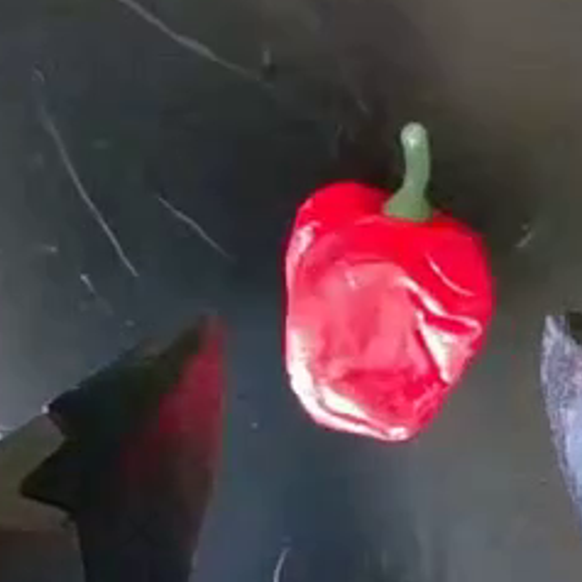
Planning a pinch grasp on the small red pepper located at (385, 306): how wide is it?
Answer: 0.028 m.
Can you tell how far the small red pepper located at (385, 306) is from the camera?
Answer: 0.095 m.
